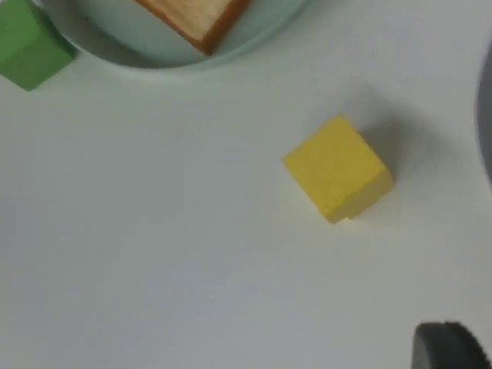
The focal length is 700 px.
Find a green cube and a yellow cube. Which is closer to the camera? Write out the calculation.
Green cube: pixel (26, 50), depth ≈ 38.2 cm
Yellow cube: pixel (336, 168), depth ≈ 31.0 cm
Comparison: 31.0 < 38.2
Answer: yellow cube
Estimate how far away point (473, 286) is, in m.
0.32
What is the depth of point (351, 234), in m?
0.34
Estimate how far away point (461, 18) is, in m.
0.34
